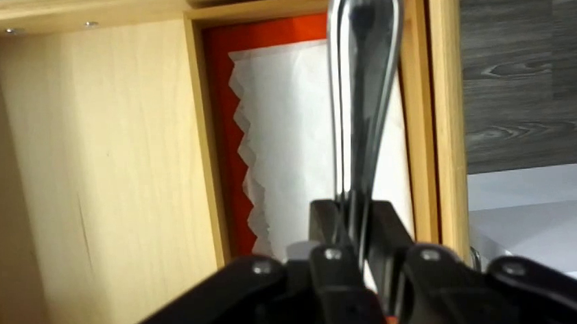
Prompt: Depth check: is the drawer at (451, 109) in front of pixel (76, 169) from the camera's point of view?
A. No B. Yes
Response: B.

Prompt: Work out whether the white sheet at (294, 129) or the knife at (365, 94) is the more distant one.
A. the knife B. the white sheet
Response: B.

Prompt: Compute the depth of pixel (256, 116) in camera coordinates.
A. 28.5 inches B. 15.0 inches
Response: B.

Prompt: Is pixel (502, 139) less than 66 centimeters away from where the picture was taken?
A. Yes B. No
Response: B.

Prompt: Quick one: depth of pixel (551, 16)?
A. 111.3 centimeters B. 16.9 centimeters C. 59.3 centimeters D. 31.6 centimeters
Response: A.

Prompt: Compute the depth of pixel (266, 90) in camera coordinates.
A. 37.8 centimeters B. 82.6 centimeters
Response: A.

